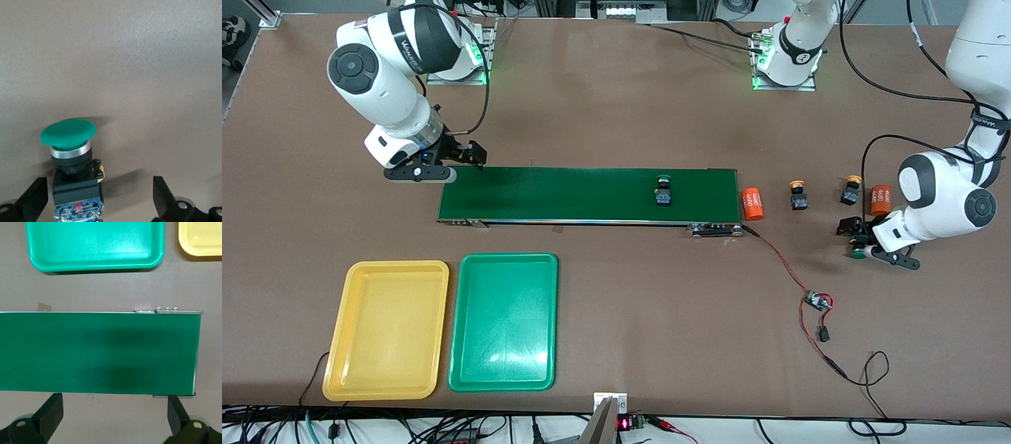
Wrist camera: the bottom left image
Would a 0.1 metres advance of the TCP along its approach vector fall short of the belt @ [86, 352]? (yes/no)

yes

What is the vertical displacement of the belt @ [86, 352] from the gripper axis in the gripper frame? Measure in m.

Seen from the wrist camera, the belt @ [86, 352] sits off the gripper axis vertically, at 0.009 metres up.

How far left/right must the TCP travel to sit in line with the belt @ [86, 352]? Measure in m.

The arm's lateral step to align the jaws with the belt @ [86, 352] is 0.062 metres left.

